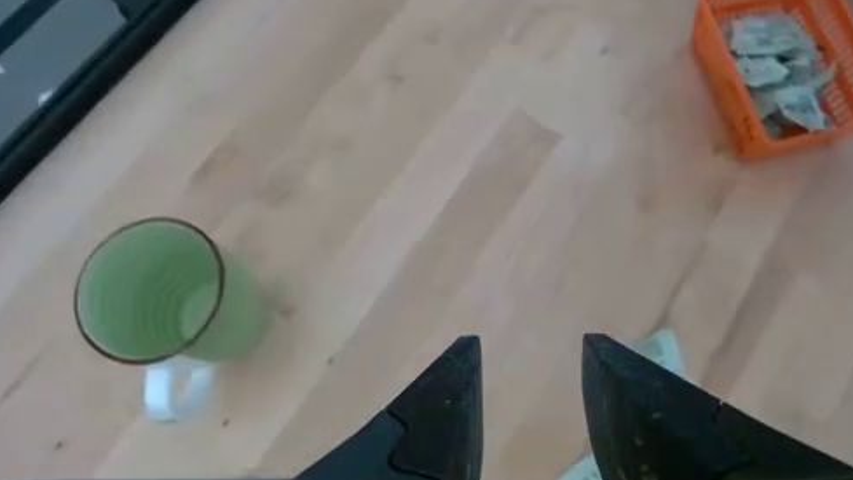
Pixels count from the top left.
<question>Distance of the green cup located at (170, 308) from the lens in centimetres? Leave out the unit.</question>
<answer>39.7</answer>
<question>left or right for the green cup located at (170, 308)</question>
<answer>left</answer>
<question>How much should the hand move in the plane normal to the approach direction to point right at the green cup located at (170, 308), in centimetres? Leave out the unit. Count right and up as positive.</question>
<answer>(-22.7, -11.6)</answer>
